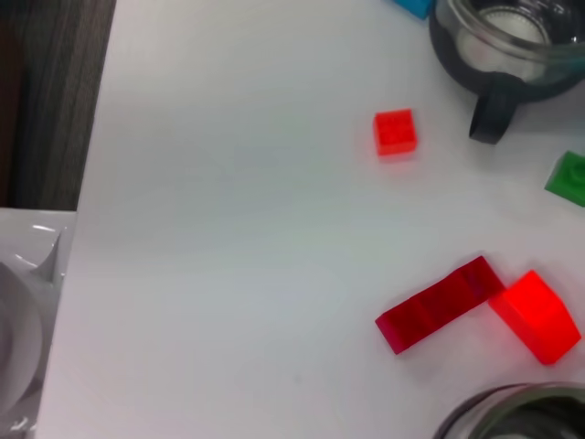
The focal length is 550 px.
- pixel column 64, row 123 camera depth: 1.103 m.
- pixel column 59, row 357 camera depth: 0.226 m.
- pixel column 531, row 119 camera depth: 0.252 m.
